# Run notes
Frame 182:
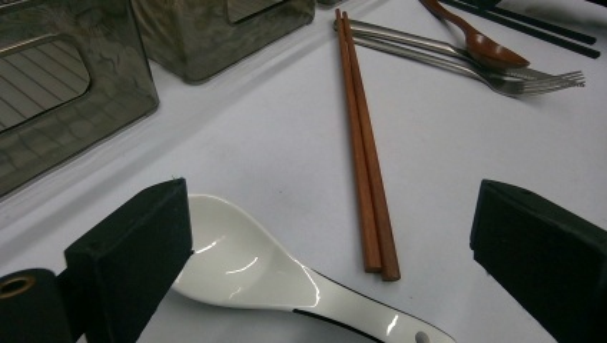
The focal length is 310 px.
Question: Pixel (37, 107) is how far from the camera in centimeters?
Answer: 13.9 centimeters

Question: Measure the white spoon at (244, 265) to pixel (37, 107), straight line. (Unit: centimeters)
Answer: 11.7 centimeters

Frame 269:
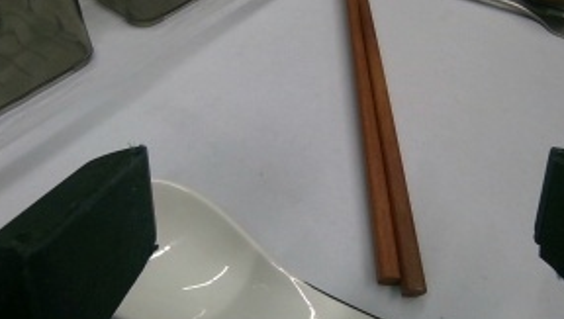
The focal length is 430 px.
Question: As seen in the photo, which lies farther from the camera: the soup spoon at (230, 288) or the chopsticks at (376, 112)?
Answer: the chopsticks

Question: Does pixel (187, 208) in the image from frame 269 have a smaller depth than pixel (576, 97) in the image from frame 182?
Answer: yes

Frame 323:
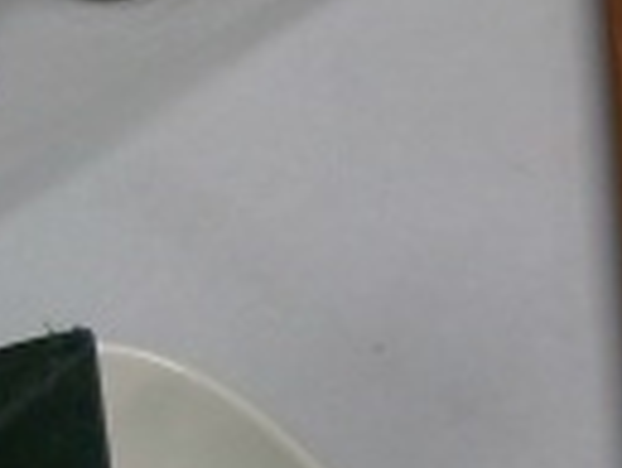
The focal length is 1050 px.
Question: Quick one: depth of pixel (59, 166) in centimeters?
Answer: 20.0 centimeters

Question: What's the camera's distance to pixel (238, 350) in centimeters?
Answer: 17.1 centimeters

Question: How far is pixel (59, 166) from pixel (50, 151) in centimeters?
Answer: 0.4 centimeters

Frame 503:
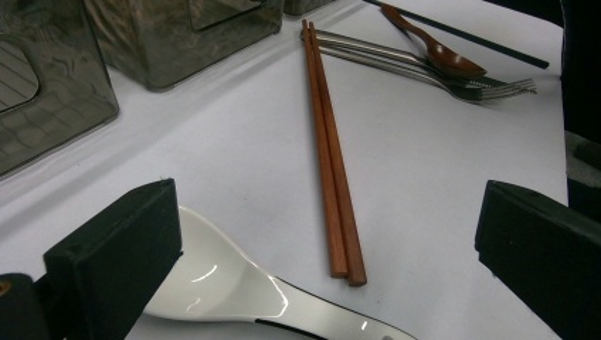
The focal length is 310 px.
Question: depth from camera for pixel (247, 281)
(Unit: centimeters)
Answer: 12.3 centimeters

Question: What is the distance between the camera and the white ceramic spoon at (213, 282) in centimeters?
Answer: 12.1 centimeters

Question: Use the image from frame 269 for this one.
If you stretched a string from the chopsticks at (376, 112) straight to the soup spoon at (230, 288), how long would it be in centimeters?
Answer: 9.6 centimeters

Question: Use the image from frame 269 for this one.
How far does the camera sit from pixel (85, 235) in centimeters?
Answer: 6.9 centimeters

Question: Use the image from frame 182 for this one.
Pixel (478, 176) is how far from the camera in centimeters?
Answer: 19.4 centimeters

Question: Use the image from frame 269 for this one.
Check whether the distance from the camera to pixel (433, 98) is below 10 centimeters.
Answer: no

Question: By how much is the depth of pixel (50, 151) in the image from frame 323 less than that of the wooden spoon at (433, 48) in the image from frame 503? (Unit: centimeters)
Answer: 8.4 centimeters

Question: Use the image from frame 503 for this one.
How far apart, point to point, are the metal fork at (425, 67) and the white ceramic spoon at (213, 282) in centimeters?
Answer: 25.9 centimeters

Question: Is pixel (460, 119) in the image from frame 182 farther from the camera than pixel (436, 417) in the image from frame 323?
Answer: yes

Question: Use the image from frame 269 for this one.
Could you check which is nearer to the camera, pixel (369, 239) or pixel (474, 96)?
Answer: pixel (369, 239)

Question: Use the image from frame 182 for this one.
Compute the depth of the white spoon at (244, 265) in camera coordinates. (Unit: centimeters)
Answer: 13.0 centimeters

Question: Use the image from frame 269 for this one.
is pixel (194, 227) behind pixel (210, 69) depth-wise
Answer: no

